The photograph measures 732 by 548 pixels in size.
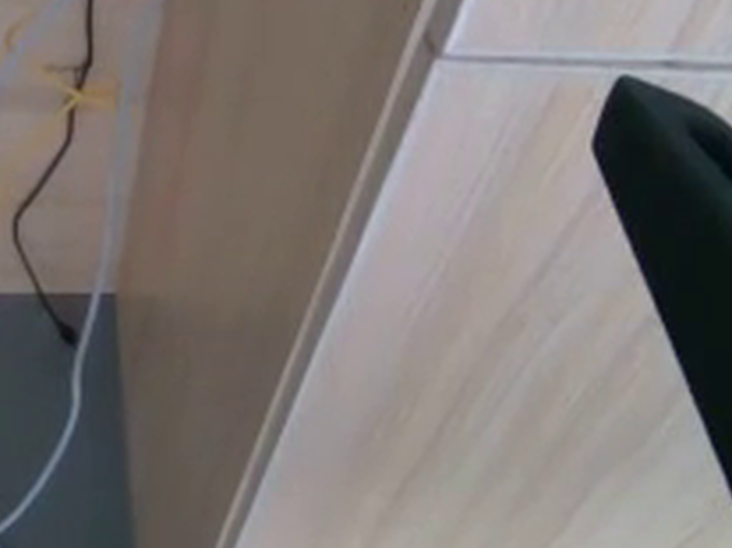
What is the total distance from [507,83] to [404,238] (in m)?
0.097

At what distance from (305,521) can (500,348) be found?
201 millimetres

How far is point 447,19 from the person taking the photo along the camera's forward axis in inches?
17.88

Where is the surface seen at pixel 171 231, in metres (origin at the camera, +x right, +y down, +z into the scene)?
(-0.155, -0.033, 0.950)

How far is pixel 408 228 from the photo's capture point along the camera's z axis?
54.8cm

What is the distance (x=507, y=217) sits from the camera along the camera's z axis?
0.554 meters

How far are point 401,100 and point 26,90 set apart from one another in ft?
2.162

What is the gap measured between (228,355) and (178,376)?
178 millimetres

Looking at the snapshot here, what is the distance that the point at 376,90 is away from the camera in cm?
50.5

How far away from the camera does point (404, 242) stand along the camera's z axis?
555mm

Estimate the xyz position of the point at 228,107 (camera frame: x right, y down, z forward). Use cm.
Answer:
(-8.8, -10.7, 76.5)

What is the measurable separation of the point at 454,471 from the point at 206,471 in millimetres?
186

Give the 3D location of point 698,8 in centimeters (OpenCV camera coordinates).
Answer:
(12.1, -10.0, 47.4)

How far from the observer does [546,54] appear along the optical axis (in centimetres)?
47.7

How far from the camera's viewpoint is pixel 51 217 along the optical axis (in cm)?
119.4

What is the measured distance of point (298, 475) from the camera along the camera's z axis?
0.717 meters

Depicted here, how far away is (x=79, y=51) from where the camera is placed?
3.390 feet
